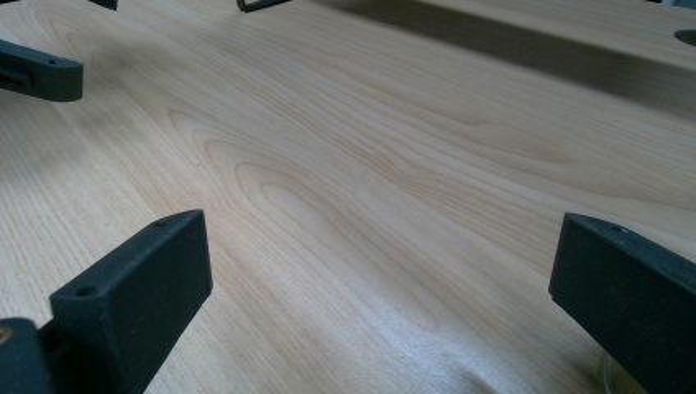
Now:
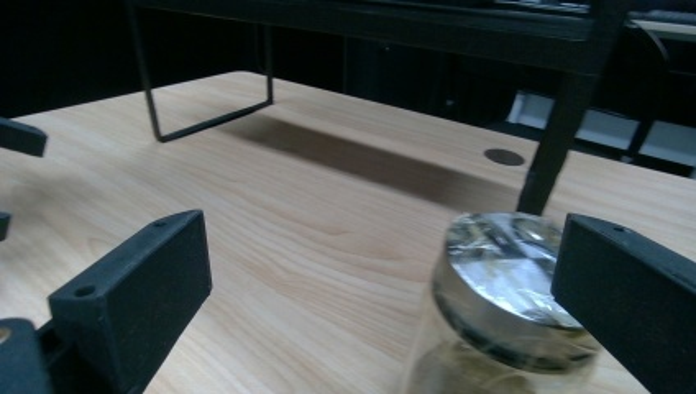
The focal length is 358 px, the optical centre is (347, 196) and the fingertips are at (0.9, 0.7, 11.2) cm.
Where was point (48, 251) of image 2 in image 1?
[126, 121]
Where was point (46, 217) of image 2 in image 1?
[124, 84]
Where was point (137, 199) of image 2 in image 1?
[221, 70]
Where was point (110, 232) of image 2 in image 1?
[192, 104]
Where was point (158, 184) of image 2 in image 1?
[244, 56]
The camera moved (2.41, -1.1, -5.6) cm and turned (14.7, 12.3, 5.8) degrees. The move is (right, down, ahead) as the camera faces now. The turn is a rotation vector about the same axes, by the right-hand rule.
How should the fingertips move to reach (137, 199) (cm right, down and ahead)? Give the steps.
Same point in image 1: (221, 70)
Lens distortion: small, but there's too little parallax to triangulate reliably
Depth ≈ 26.6 cm
Right of the camera ≈ -15.8 cm
Down from the camera ≈ 0.2 cm
Offset = (right, down, depth) - fingertips = (-15.8, 0.2, 26.6) - (0.9, 0.7, 11.2) = (-16.7, -0.5, 15.4) cm
If I closed now, would that point be between the fingertips? no
